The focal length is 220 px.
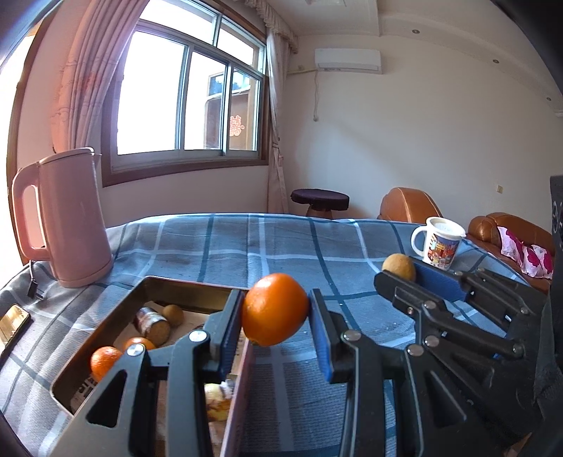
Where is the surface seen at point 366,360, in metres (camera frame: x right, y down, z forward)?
(0.032, 0.042, 0.062)

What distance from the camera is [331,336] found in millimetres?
78

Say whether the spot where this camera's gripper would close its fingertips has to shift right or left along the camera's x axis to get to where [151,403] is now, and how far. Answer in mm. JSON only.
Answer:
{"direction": "left", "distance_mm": 44}

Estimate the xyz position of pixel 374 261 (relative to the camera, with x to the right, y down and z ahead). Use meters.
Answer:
(0.200, 0.041, 0.401)

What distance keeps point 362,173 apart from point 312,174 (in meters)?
0.604

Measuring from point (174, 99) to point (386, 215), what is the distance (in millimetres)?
1930

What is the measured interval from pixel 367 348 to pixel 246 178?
2095 mm

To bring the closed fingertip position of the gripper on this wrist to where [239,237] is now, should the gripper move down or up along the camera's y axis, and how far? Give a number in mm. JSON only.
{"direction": "up", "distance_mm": 41}

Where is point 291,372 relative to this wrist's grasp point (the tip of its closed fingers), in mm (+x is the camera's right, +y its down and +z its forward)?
(16, 91, 47)

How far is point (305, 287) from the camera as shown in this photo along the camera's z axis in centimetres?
31.5

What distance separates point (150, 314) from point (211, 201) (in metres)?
1.548

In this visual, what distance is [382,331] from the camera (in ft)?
0.744

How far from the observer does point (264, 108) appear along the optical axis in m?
2.052

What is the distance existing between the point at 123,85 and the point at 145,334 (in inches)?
52.96

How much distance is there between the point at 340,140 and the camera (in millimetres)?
2226

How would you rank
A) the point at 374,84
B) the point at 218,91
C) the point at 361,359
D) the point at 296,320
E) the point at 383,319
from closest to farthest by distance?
the point at 361,359 < the point at 296,320 < the point at 383,319 < the point at 218,91 < the point at 374,84

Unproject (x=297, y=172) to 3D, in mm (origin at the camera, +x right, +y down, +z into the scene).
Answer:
(269, -843, 2550)

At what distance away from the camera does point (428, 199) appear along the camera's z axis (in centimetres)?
118.6

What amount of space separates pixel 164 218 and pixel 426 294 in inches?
18.10

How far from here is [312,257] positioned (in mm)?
387

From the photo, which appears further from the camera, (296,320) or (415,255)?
(415,255)

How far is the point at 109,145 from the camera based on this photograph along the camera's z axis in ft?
2.512

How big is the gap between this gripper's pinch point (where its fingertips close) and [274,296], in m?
0.029

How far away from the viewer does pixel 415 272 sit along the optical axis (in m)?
0.126

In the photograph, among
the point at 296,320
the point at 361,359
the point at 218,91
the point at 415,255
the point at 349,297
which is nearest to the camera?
the point at 361,359

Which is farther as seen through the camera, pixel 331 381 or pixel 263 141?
pixel 263 141

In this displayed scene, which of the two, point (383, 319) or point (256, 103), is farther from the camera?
point (256, 103)
